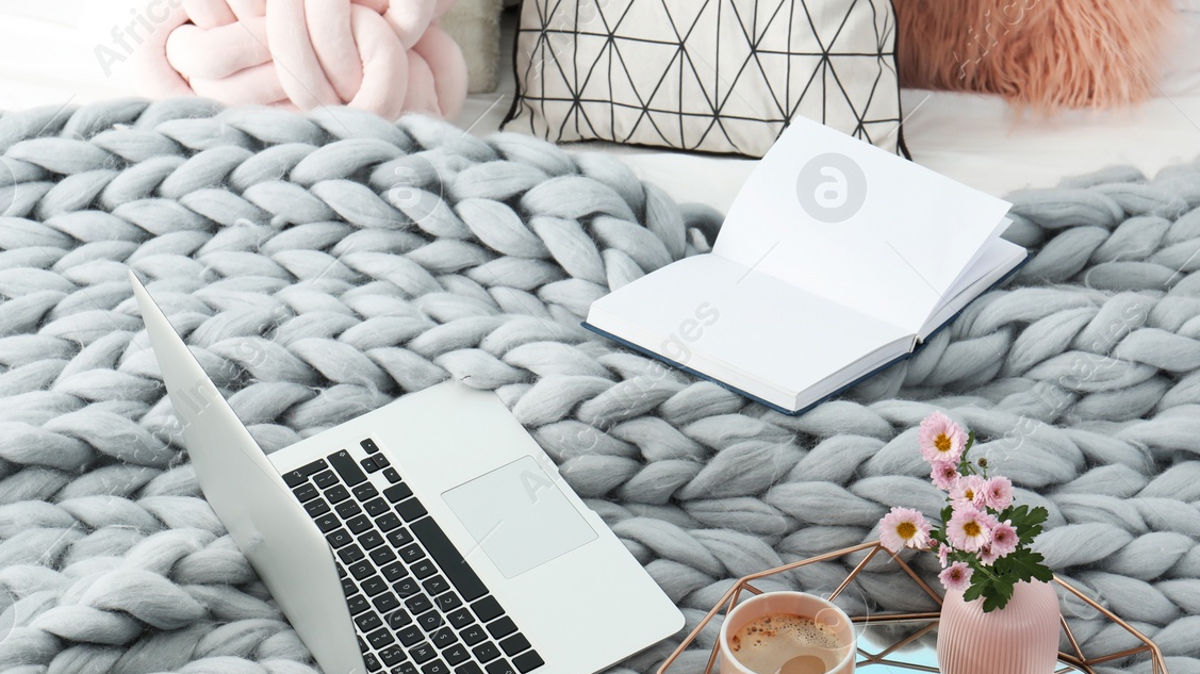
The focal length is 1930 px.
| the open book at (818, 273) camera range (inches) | 55.6 |
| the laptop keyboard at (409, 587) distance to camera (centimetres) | 118.9 |
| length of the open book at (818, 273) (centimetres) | 30.9 |
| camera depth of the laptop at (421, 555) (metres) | 1.207 |
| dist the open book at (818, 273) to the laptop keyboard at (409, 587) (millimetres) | 411 |
